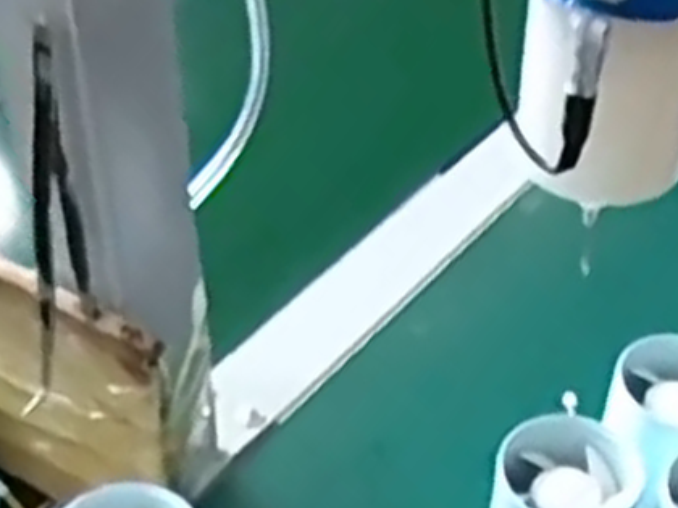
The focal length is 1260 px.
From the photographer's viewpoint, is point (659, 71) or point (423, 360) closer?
point (659, 71)

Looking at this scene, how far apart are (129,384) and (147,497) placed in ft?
0.136

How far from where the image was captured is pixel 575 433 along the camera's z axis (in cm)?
45.9

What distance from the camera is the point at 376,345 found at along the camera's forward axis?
57.7cm

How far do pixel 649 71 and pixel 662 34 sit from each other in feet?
0.044

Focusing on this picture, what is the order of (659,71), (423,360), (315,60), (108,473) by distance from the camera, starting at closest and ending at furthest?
(659,71) → (108,473) → (423,360) → (315,60)

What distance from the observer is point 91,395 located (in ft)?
1.445

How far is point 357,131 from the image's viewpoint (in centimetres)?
140.2

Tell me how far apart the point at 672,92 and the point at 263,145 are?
3.550 ft

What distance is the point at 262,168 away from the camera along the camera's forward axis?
1446 millimetres

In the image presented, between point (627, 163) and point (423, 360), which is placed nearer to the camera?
point (627, 163)

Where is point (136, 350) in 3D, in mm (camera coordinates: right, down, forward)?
(-65, 31, 414)

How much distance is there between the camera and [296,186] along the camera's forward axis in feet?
4.761

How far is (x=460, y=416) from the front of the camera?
0.584 m

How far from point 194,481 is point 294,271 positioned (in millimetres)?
1022

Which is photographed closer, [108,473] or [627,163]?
[627,163]

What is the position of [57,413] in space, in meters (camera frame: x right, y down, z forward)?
(-0.098, 0.056, 0.454)

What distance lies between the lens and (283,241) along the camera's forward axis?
149.5cm

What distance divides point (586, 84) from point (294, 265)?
1176 mm

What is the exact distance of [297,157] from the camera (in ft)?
4.698

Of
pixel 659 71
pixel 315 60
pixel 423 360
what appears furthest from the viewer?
pixel 315 60

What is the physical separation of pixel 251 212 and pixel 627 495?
1069 millimetres

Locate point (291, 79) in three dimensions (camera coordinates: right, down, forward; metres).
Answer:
(-0.050, -0.188, 1.378)
